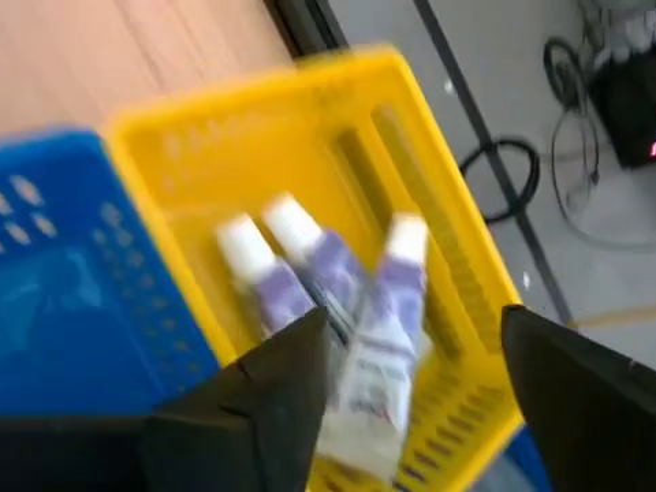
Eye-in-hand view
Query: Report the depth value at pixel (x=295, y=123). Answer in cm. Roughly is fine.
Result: ~18 cm
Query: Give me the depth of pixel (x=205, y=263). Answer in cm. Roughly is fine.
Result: ~18 cm
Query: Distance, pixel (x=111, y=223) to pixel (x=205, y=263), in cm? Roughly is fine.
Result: ~5 cm
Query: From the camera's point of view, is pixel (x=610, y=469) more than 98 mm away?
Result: no
